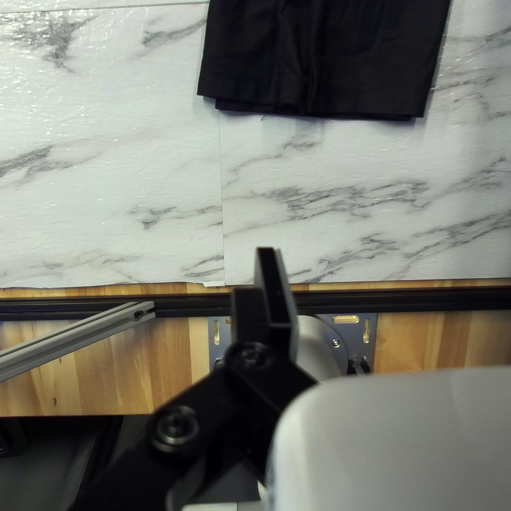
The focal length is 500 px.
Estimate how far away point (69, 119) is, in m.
0.486
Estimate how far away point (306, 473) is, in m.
0.067
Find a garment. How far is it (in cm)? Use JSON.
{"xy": [305, 57], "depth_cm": 44.8}
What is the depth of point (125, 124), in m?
0.486
